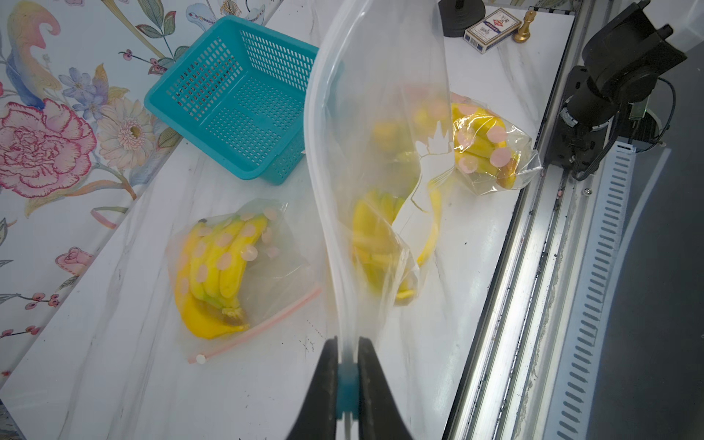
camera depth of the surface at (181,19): 53.4 cm
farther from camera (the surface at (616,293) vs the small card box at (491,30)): The small card box at (491,30)
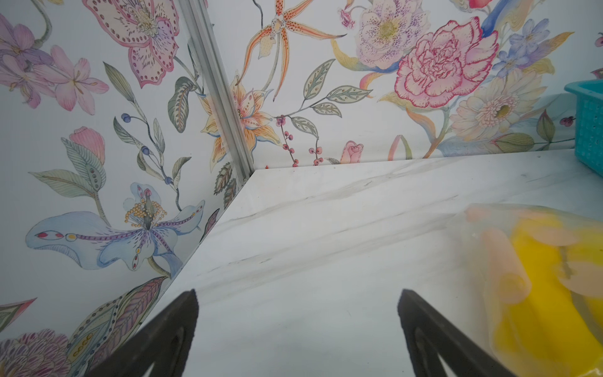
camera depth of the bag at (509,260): 14.9 cm
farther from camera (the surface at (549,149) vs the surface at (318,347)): The surface at (549,149)
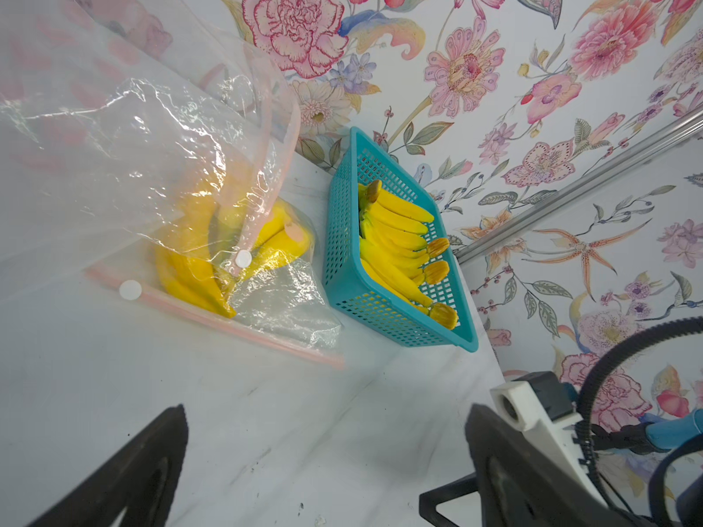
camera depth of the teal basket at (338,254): 40.8 cm
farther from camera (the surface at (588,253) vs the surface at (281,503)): The surface at (588,253)
